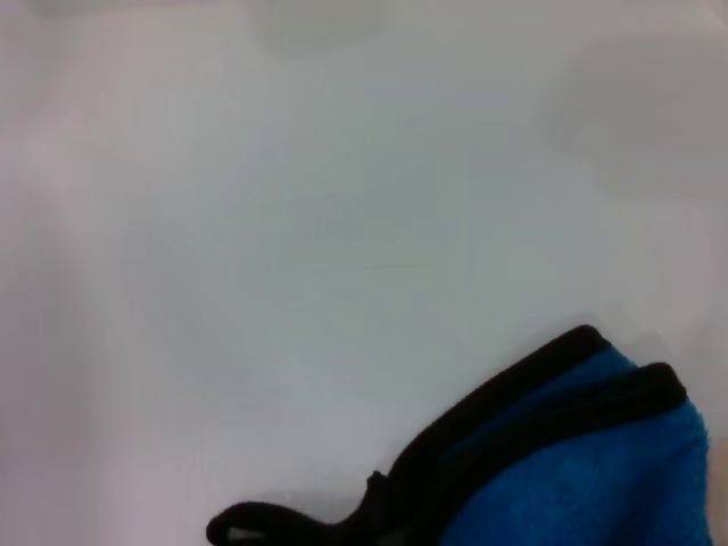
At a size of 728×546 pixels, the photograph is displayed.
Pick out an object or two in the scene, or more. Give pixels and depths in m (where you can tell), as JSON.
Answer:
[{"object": "rag", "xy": [592, 466]}, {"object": "bare table", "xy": [286, 228], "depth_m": 0.235}]

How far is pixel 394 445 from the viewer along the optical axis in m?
0.209

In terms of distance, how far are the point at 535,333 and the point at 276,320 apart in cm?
8.3

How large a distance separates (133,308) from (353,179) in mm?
86

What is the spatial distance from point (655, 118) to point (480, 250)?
71 millimetres

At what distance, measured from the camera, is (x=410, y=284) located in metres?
0.223

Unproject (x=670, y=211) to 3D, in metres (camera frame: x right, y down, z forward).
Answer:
(0.094, -0.020, 0.219)

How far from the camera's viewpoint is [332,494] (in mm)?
207

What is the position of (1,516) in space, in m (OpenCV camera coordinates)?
(-0.116, 0.076, 0.217)

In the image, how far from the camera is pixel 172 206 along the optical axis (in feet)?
0.796

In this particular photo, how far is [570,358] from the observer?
207mm

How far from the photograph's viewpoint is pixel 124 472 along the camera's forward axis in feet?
0.712

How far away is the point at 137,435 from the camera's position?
0.220 metres

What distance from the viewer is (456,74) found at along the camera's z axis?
24.2cm

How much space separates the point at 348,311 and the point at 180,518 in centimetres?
8.1
